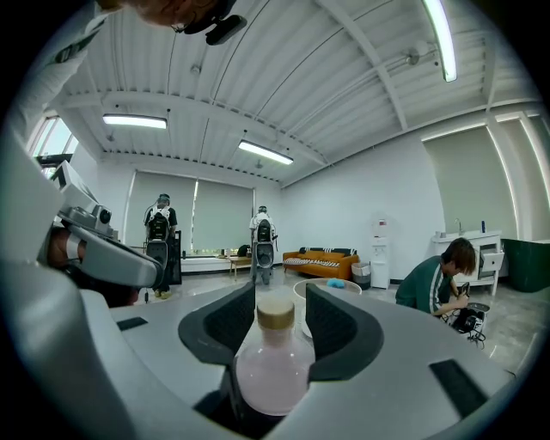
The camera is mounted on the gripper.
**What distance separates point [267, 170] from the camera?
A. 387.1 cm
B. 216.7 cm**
A.

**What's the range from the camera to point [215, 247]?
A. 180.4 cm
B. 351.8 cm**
B.

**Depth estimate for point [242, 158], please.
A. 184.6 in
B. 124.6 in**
B.

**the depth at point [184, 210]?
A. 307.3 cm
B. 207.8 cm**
A.

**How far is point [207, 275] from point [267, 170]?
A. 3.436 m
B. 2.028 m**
A.

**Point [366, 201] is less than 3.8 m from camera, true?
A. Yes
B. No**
A.

